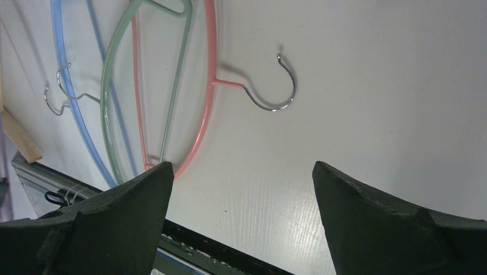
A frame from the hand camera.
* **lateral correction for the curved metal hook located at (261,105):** right
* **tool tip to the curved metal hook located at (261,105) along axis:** 101mm
